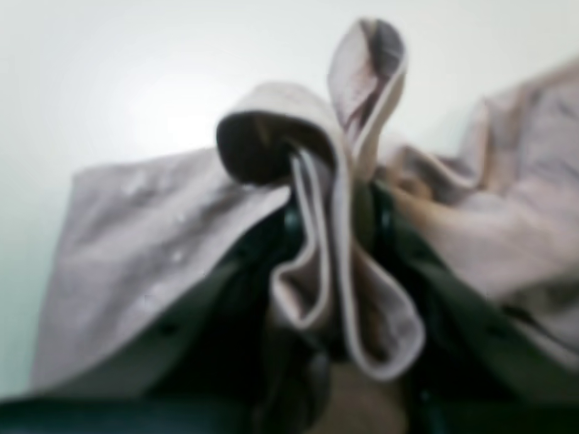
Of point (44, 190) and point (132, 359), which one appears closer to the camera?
point (132, 359)

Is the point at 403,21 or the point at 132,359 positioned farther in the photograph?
the point at 403,21

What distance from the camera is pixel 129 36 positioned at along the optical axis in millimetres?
211

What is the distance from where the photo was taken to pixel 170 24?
211mm

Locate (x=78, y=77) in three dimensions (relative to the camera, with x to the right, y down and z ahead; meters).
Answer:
(-0.117, -0.078, 0.209)

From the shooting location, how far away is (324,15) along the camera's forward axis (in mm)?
204

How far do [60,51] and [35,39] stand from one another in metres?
0.017

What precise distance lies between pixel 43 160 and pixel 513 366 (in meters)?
0.231

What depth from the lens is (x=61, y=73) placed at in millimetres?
210

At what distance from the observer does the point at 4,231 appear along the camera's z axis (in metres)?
0.194

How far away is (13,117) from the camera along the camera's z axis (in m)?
0.208

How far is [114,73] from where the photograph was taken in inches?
8.16

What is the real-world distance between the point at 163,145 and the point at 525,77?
21.2cm

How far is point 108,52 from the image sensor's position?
0.210 metres

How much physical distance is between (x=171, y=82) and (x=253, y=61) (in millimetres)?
48

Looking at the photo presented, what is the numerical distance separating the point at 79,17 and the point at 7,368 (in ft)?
0.637

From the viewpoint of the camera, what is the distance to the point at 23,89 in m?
0.211

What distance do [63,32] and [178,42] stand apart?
0.219 feet

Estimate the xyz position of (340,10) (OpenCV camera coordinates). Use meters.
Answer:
(0.031, -0.124, 0.204)

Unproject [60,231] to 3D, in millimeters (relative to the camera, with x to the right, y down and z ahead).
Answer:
(-117, 8, 191)
